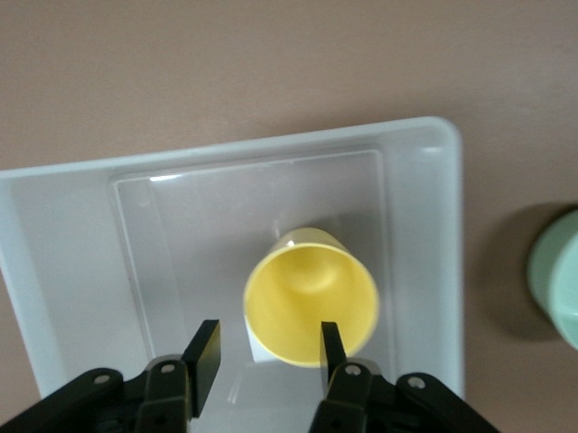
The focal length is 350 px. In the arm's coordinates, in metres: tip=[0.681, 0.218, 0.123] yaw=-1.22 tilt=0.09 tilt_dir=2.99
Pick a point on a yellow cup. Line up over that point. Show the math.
Yellow cup: pixel (312, 306)
Going straight down, the gripper lands at: (285, 271)
Gap right in the picture ≈ 0.021 m
Gap up in the picture ≈ -0.023 m
Picture right, in the arm's axes = (cos(yaw), sin(yaw)) = (cos(-1.22), sin(-1.22)) = (0.344, -0.939)
Picture up, in the arm's axes = (-sin(yaw), cos(yaw)) = (0.939, 0.344)
Move = gap right × picture right + gap up × picture up = 0.021 × (0.344, -0.939) + (-0.023) × (0.939, 0.344) = (-0.014, -0.028) m
New position = tip + move = (0.681, 0.218) + (-0.014, -0.028) = (0.667, 0.190) m
Distance to move = √((-0.014)² + (-0.028)²) = 0.031 m
Lined up to begin with (within 0.02 m)? 0.031 ≥ 0.02, so no
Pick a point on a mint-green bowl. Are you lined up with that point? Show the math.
Mint-green bowl: pixel (555, 280)
Going straight down, the gripper lands at: (285, 271)
Gap right in the picture ≈ 0.188 m
Gap up in the picture ≈ 0.006 m (measured in the arm's xy plane; from this camera angle, the point appears below the landing spot)
Picture right, in the arm's axes = (cos(yaw), sin(yaw)) = (cos(-1.22), sin(-1.22)) = (0.344, -0.939)
Picture up, in the arm's axes = (-sin(yaw), cos(yaw)) = (0.939, 0.344)
Move = gap right × picture right + gap up × picture up = 0.188 × (0.344, -0.939) + 0.006 × (0.939, 0.344) = (0.070, -0.174) m
New position = tip + move = (0.681, 0.218) + (0.070, -0.174) = (0.751, 0.044) m
Distance to move = √(0.070² + (-0.174)²) = 0.188 m
Lined up (within 0.02 m)? 0.188 ≥ 0.02, so no
